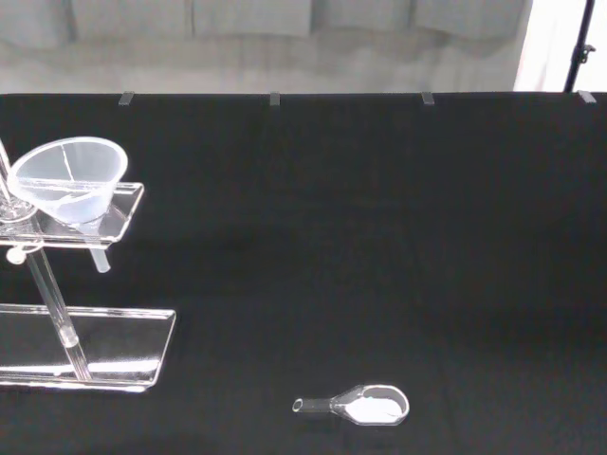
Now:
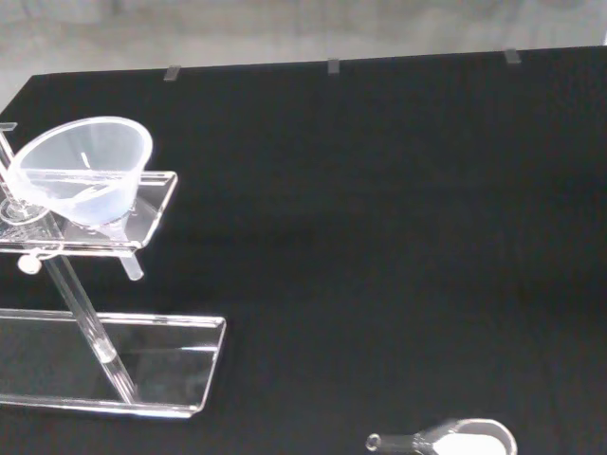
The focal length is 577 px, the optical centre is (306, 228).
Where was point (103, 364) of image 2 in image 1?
[67, 348]
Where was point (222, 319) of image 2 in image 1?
[173, 312]
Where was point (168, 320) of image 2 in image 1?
[126, 313]
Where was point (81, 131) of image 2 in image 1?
[67, 148]
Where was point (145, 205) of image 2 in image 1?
[116, 210]
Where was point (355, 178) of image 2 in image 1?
[290, 197]
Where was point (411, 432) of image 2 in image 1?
[328, 397]
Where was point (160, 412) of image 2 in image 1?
[118, 387]
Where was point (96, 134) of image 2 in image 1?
[80, 151]
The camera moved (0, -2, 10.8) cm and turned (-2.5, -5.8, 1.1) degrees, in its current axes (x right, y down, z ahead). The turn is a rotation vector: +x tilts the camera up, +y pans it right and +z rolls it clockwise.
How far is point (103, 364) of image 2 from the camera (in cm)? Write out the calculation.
In image 1: (67, 348)
Lens distortion: small
With the camera's turn undone = (67, 348) rotated by (2.5, 5.8, -1.1) degrees = (136, 322)
Shift in y = 322 − 364 = -42 px
Pixels from centre = 322 − 228 = 94 px
Depth = (focal length × move down − pixels from centre × move ahead) / shift = (577 × (-2) − 94 × 10.8) / (-42) = (-1154 − 1015.2) / (-42) = -2169.2 / (-42) = 51.6 cm
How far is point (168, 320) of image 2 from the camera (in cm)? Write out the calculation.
In image 1: (126, 313)
Lens distortion: small
With the camera's turn undone = (126, 313) rotated by (2.5, 5.8, -1.1) degrees = (190, 288)
Shift in y = 288 − 320 = -32 px
Pixels from centre = 288 − 228 = 60 px
Depth = (focal length × move down − pixels from centre × move ahead) / shift = (577 × (-2) − 60 × 10.8) / (-32) = (-1154 − 648) / (-32) = -1802 / (-32) = 56.3 cm
